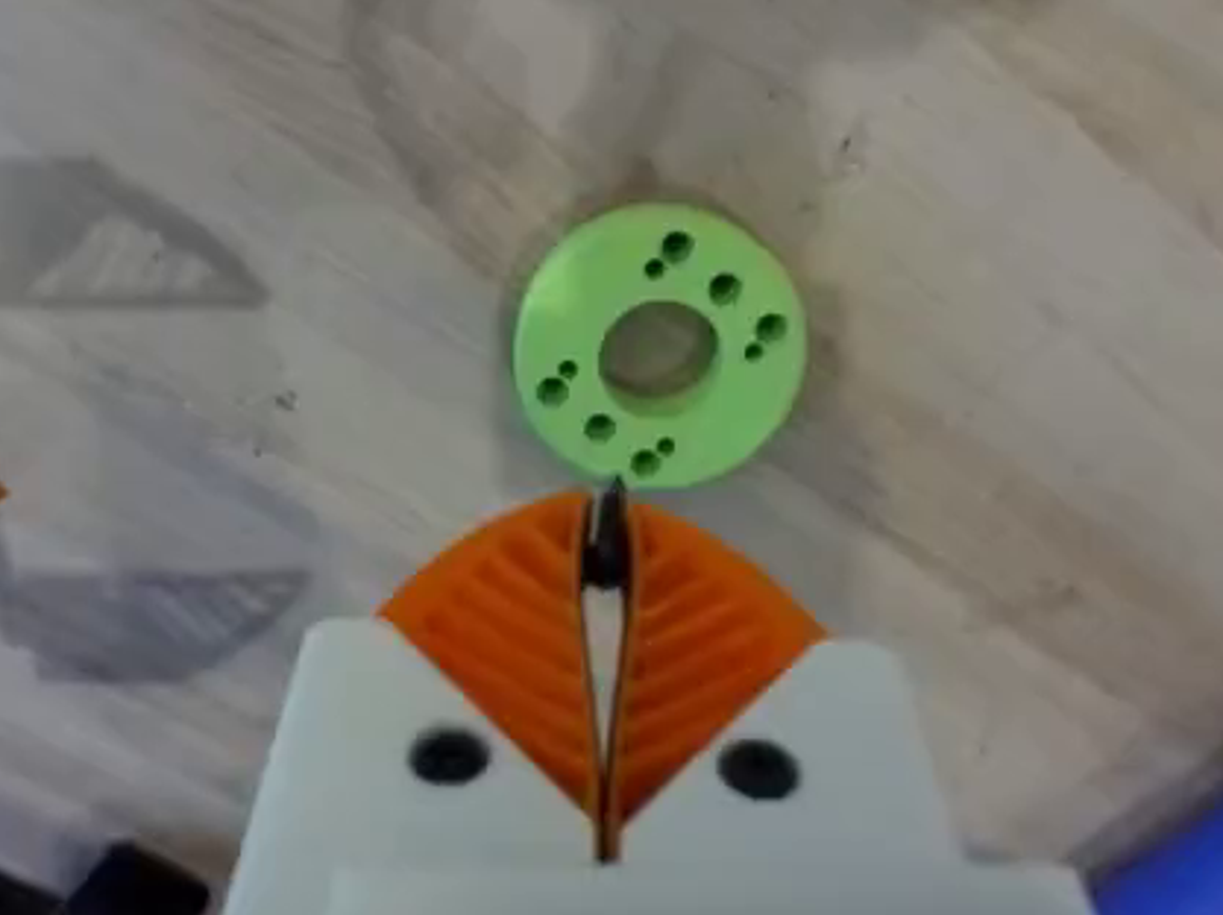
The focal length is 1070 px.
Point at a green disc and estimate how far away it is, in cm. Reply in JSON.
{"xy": [658, 253], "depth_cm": 30.9}
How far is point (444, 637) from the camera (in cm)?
13.7
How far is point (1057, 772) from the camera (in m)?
0.41
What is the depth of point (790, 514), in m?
0.36
